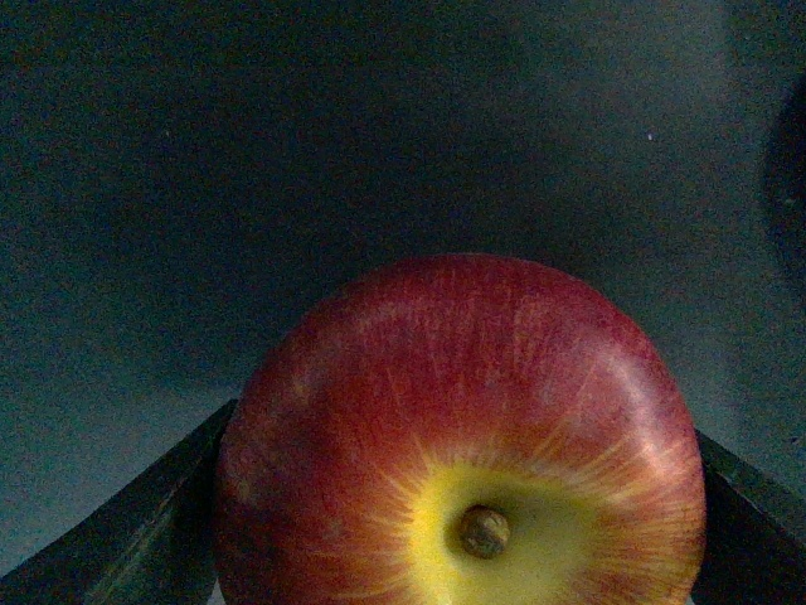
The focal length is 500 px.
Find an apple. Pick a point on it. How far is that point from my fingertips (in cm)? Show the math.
Where the fingertips would meet: at (442, 421), depth ≈ 10.0 cm
Apple: at (466, 434), depth ≈ 6.5 cm
Ahead = object depth - fingertip depth = 6.5 - 10.0 = -3.5 cm
Right of the fingertips ≈ 0.0 cm
Down from the fingertips ≈ -0.6 cm
Distance = sqrt(ahead^2 + right^2 + down^2) = sqrt((-3.5)^2 + 0.0^2 + (-0.6)^2) = 3.6 cm
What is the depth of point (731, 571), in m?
0.075
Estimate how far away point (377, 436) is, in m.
0.064
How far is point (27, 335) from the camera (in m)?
0.121
